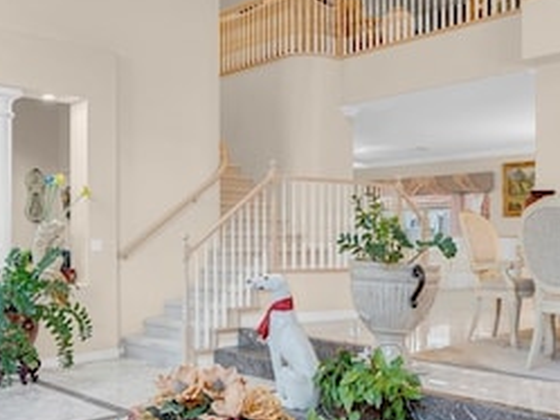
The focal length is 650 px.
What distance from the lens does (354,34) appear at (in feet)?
30.3

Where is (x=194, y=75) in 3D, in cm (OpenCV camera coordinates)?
(-96, -150, 720)

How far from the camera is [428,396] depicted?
137 inches

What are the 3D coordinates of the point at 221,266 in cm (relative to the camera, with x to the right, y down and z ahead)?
(-55, 52, 595)

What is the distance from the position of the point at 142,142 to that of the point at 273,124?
2.87 metres

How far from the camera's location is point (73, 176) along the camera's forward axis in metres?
6.21

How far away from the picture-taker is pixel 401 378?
350cm

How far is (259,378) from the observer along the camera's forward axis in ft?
16.2

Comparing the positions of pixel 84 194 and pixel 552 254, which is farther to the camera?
pixel 84 194

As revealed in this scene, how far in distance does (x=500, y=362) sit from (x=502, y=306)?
1.99m

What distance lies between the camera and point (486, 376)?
3.92m

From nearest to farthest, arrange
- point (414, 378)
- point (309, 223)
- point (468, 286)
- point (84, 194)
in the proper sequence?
point (414, 378), point (84, 194), point (309, 223), point (468, 286)

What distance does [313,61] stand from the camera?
9.03 meters

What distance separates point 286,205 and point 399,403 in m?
3.66

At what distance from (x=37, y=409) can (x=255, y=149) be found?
18.5 ft

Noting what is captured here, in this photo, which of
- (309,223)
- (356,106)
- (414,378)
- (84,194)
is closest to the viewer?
(414,378)

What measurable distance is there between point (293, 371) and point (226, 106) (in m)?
6.74

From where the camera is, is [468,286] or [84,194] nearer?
[84,194]

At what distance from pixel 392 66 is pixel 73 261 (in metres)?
4.89

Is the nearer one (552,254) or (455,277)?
(552,254)

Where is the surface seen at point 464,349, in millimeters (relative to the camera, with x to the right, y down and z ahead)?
(1329, 1012, 4763)

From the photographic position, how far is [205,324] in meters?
5.71

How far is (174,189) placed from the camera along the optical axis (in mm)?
6933
